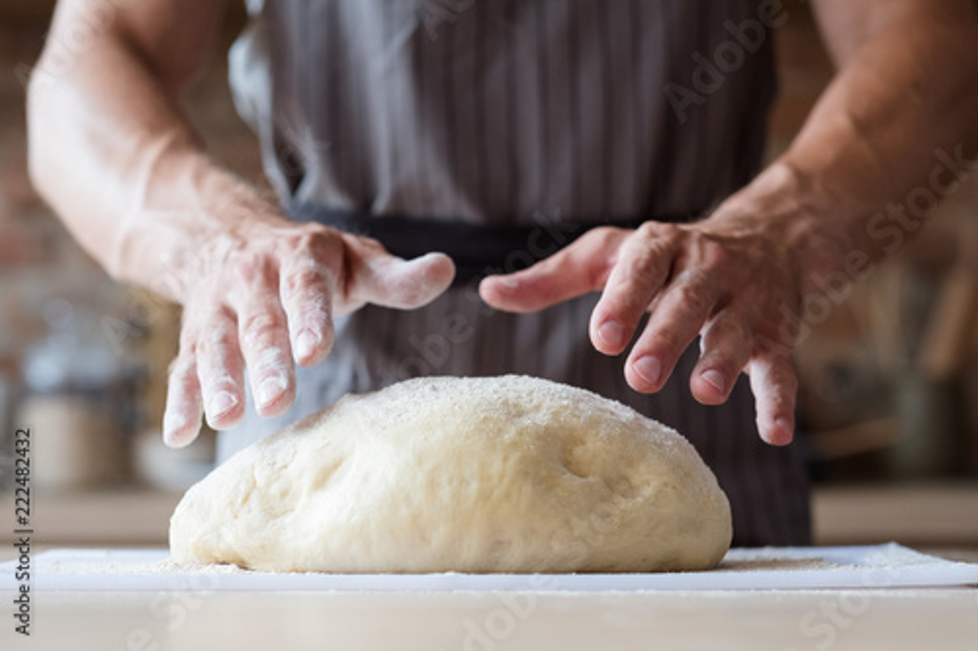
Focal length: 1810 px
real length of the raw dough, in inches? Return JSON.
Answer:
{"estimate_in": 9.8}
